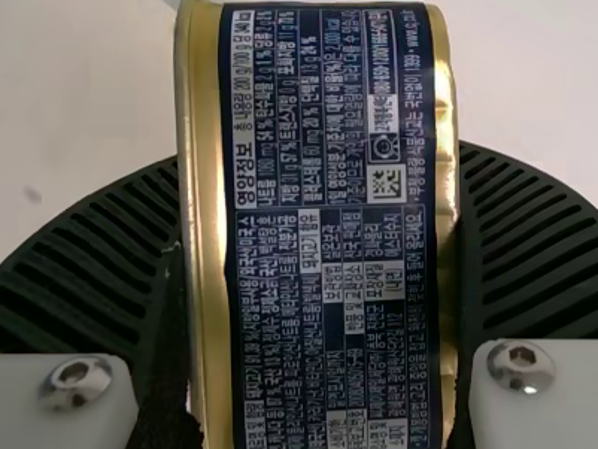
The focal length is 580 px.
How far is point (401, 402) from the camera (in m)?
0.104
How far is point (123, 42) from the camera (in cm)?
46.4
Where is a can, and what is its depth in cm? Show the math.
Position in the image: (318, 134)
Opposite edges: (184, 243), (454, 229)
Span in pixels = √((454 − 184)² + (243 − 229)²) = 270 px
Actual span ≈ 4.6 cm
Distance from the camera = focal length × actual span / span in pixels = 580 × 4.6 / 270 = 9.9 cm
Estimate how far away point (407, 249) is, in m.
0.102
